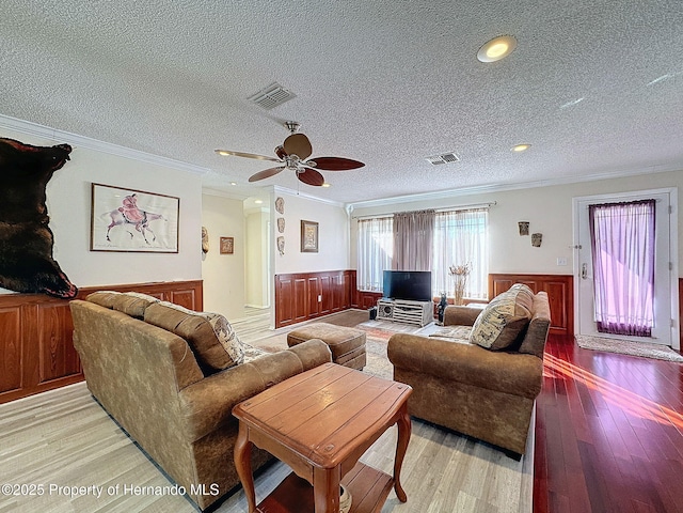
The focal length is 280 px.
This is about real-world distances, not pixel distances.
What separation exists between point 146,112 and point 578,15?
3.00 metres

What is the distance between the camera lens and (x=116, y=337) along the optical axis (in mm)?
1704

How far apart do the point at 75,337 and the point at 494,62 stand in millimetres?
3899

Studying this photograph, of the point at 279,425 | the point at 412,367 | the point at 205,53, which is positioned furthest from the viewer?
the point at 412,367

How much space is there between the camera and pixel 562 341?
413cm

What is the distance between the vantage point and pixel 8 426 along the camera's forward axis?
212 centimetres

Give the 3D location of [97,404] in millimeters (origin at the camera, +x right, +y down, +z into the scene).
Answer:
(-2176, 1319, 2459)

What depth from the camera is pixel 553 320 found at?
4.55 m

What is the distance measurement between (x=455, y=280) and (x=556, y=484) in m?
3.92

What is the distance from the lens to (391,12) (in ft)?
4.50

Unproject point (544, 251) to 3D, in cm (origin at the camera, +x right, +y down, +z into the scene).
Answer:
(336, -8, 456)

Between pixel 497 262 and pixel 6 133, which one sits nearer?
pixel 6 133

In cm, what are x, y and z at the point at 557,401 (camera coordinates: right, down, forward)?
(194, 130, 247)

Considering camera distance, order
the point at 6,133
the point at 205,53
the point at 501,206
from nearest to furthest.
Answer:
the point at 205,53
the point at 6,133
the point at 501,206

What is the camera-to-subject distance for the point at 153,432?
161 cm

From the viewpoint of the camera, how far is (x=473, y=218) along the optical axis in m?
5.12

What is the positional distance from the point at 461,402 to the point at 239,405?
1.48 m

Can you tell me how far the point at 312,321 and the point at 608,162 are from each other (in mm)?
5176

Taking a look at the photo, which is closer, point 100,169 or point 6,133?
point 6,133

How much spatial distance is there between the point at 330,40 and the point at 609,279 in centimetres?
505

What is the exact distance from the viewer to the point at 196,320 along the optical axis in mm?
1438

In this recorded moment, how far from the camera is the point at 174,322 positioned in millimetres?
1445

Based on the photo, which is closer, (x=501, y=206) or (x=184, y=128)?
(x=184, y=128)
